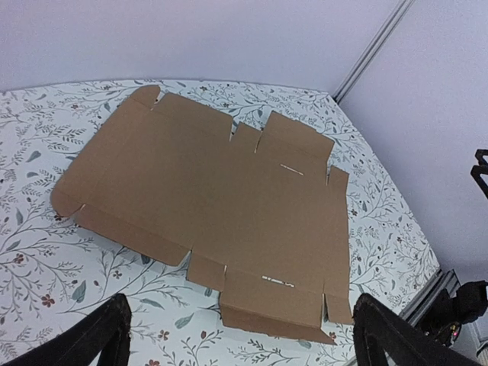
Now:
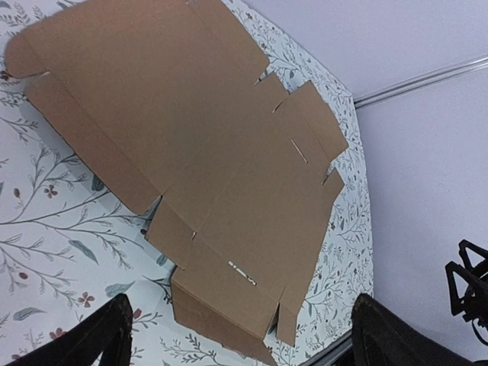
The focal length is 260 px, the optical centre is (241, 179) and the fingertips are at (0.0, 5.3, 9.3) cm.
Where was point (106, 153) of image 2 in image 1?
[142, 238]
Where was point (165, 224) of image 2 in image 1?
[199, 267]
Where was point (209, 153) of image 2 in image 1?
[214, 207]
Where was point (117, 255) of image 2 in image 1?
[175, 299]
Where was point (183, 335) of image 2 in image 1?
[245, 342]
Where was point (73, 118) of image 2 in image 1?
[113, 225]
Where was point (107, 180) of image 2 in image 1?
[148, 253]
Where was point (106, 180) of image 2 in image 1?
[148, 253]
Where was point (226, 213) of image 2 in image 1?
[245, 243]
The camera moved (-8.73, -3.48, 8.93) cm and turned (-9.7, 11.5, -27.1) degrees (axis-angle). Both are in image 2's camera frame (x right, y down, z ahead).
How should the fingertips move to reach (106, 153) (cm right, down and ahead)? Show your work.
Same point in image 1: (142, 238)
Lens distortion: large, but it has little effect on this depth
With the camera's turn undone = (142, 238) rotated by (9.7, -11.5, 27.1) degrees = (72, 129)
Disparity in x = 72 - 106 = -34 px
Pixels from centre = 72 - 241 = -169 px
Depth = (focal length * move right - pixels from centre * move ahead) / disparity = (260 * (-8.73) - (-169) * 8.93) / (-34) = (-2269.8 - (-1509.17)) / (-34) = -760.63 / (-34) = 22.4 cm
Right of the camera ~ -12.9 cm
Down from the camera ~ -2.4 cm
From the fingertips = (right, down, depth) - fingertips = (-12.9, -2.4, 22.4) - (0.0, 5.3, 9.3) = (-12.9, -7.7, 13.1) cm
Between the fingers? no
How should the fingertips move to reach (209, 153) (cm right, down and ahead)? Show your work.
Same point in image 1: (214, 207)
Lens distortion: small
With the camera's turn undone = (214, 207) rotated by (9.7, -11.5, 27.1) degrees = (161, 136)
Disparity in x = 161 - 209 = -48 px
Pixels from centre = 161 - 241 = -80 px
Depth = (focal length * move right - pixels from centre * move ahead) / disparity = (260 * (-8.73) - (-80) * 8.93) / (-48) = (-2269.8 - (-714.4)) / (-48) = -1555.4 / (-48) = 32.4 cm
Right of the camera = (x - centre x) * depth / focal length = (209 - 241) * 32.4 / 260 = -4.0 cm
Down from the camera = (y - centre y) * depth / focal length = (153 - 179) * 32.4 / 260 = -3.2 cm
From the fingertips = (right, down, depth) - fingertips = (-4.0, -3.2, 32.4) - (0.0, 5.3, 9.3) = (-4.0, -8.5, 23.1) cm
Between the fingers? no
